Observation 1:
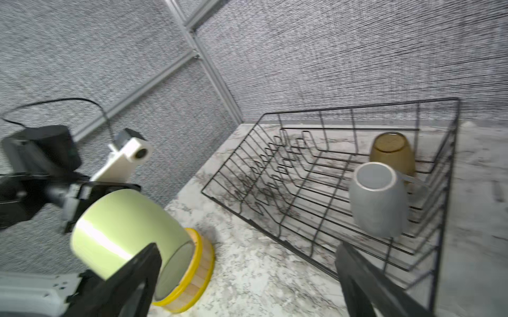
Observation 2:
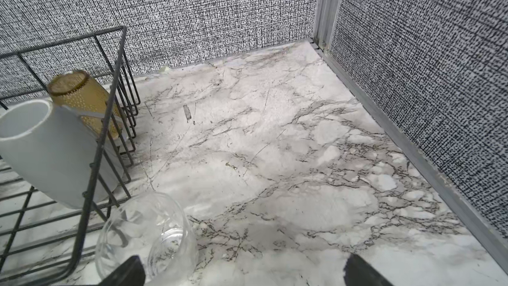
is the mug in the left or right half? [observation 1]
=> right
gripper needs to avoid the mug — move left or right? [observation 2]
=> right
